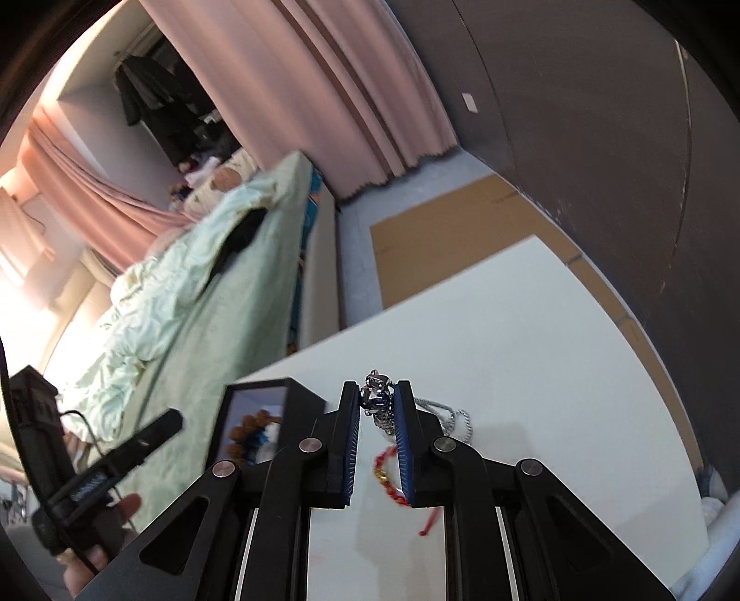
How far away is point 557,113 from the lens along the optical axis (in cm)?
44.6

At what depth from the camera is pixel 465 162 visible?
4.243 feet

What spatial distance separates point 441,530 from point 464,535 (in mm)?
160

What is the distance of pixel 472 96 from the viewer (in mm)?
827

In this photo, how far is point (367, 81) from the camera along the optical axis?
3.348 feet

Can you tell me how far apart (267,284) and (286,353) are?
0.157 meters

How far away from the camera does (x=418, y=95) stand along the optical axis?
1.090 m

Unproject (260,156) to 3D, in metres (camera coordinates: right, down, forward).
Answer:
(-0.622, -0.892, 1.294)

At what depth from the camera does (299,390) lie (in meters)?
0.244

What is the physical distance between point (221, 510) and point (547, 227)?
40.62 inches

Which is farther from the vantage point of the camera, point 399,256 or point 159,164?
point 159,164

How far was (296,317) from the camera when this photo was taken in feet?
2.181

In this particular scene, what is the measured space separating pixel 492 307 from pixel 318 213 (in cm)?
100.8

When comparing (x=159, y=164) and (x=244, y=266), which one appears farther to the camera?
(x=159, y=164)

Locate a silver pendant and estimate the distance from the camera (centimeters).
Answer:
(377, 398), 10.9 centimeters

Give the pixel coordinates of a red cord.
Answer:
[390,487]

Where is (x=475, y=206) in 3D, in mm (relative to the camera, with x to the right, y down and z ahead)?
(409, -452, 1038)

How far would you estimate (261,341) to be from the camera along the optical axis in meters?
0.478

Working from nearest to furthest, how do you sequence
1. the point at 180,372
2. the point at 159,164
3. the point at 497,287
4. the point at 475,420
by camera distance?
the point at 475,420 → the point at 497,287 → the point at 180,372 → the point at 159,164
